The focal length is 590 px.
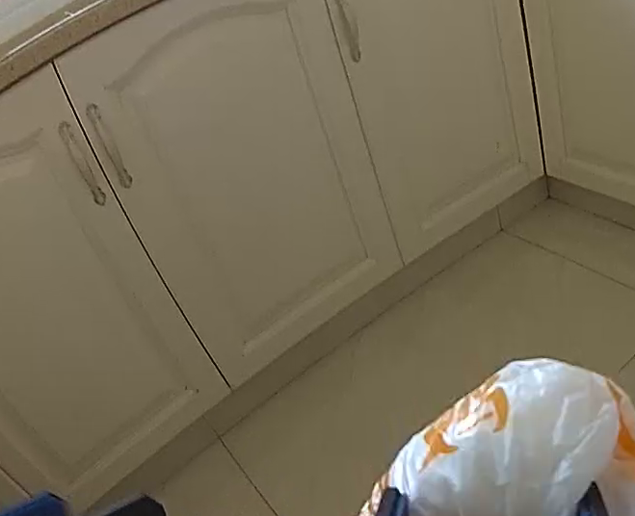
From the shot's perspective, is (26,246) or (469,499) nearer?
(469,499)

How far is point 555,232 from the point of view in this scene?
1.267 meters

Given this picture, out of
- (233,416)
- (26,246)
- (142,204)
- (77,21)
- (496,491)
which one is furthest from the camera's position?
(233,416)

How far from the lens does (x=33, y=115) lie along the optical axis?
0.766m

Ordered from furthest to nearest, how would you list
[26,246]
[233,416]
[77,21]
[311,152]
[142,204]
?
[233,416] > [311,152] > [142,204] > [26,246] > [77,21]

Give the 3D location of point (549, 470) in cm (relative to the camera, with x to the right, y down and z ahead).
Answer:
(4.5, 4.2, 10.5)

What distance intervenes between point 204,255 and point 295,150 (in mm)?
229

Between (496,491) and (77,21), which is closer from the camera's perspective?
(496,491)

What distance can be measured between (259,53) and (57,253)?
428 mm

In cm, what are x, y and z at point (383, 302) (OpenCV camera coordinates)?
(13.7, 9.4, 123.7)

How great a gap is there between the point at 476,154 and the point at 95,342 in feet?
2.724

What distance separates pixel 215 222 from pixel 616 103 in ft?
2.591

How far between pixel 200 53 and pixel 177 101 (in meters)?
0.079

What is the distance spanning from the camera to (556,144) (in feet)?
4.140

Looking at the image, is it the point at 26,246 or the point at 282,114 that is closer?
the point at 26,246

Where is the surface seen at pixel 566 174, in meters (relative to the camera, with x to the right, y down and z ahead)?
(0.565, -0.207, 1.292)

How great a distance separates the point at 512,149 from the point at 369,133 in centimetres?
38.4

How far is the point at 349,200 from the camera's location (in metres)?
1.100

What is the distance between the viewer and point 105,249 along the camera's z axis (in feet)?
2.940

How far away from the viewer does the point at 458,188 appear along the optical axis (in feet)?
4.019

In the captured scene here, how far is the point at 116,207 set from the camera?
882 millimetres

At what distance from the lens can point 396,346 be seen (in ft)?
3.783

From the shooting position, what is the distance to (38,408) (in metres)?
0.913
